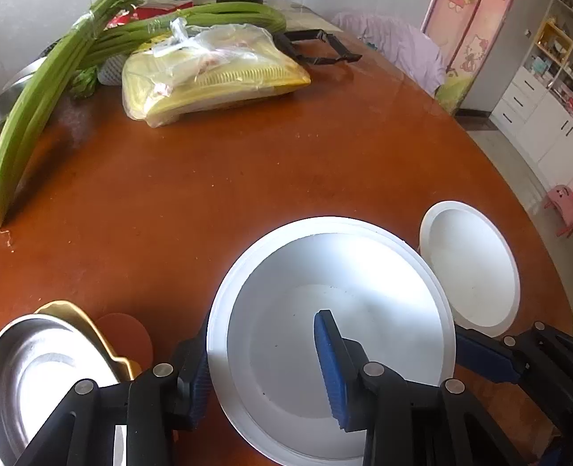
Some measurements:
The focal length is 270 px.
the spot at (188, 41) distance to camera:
250 mm.
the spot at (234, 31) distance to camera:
298 mm.
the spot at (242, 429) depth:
77 mm.
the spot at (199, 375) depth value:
74 mm.
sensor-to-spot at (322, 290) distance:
149 mm.
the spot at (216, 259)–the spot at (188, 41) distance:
260 mm.
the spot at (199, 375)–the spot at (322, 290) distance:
89 mm.
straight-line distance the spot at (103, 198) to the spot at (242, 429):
226 mm.
